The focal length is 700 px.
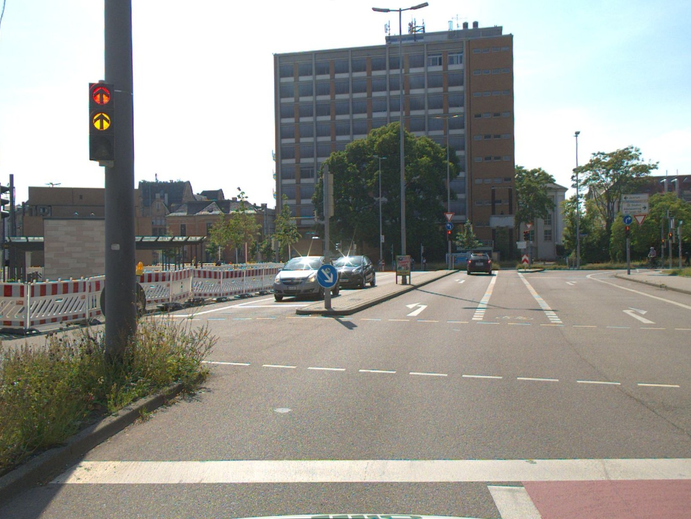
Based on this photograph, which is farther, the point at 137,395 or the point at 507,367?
the point at 507,367

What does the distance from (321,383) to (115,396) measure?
8.88ft

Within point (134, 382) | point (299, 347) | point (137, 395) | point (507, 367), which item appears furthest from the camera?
point (299, 347)

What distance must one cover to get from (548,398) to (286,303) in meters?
15.1

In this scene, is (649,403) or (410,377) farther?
(410,377)

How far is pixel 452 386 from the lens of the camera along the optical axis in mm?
8368

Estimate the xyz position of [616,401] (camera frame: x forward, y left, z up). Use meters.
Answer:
(7.53, -2.90, -1.44)

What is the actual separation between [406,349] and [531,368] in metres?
2.38

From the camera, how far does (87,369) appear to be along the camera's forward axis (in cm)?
654

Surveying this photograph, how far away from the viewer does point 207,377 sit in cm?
854

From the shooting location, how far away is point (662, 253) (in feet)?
253

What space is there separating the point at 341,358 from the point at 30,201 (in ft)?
182

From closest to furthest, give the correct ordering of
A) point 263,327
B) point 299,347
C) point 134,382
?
point 134,382, point 299,347, point 263,327

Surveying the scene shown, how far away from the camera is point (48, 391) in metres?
6.18

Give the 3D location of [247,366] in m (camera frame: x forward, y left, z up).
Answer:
(9.53, 1.34, -1.39)

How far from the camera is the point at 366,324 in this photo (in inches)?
607

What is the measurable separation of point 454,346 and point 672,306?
12218 millimetres

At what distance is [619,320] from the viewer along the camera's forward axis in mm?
16633

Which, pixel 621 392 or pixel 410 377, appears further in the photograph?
pixel 410 377

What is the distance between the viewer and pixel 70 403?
5581 mm

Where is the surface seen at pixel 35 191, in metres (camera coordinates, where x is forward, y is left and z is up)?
(58.92, 26.44, 5.52)

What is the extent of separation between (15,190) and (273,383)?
1752 inches

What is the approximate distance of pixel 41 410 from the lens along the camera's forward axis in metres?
5.09
